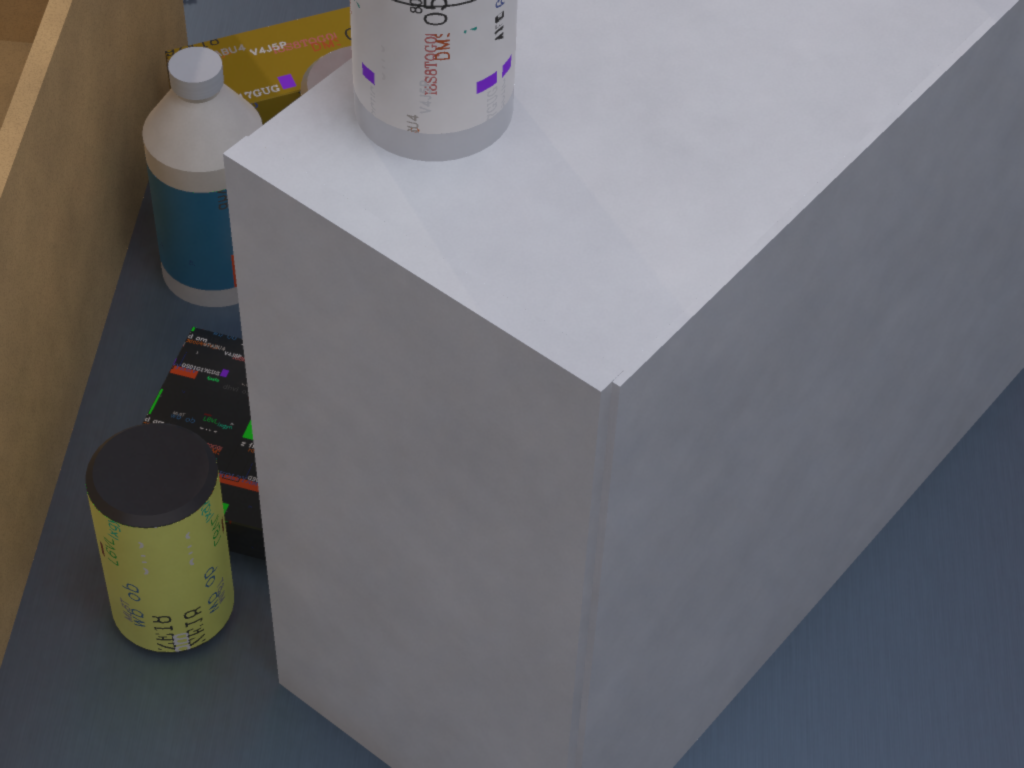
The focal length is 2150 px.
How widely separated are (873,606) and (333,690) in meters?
0.304

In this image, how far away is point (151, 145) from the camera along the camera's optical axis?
123.2 cm

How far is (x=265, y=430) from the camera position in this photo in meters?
0.969

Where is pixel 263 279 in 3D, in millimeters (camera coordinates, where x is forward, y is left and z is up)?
(885, 102, 43)

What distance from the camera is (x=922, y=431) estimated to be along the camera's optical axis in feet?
3.859

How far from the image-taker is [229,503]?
46.51 inches

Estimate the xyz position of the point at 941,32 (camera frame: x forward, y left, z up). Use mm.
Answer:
(902, -180, 147)

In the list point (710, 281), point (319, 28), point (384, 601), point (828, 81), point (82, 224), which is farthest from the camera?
point (319, 28)

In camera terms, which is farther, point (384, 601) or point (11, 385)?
point (11, 385)

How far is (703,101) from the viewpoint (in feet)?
2.859

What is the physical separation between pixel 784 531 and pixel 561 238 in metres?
0.290

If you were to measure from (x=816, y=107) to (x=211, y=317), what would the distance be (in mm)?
538

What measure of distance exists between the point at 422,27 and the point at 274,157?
9.0 cm

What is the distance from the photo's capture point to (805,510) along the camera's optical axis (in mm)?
1065

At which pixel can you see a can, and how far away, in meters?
(161, 536), 1.068 meters

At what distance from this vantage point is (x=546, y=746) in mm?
977

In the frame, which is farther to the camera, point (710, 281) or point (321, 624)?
point (321, 624)

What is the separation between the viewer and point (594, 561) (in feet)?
2.824
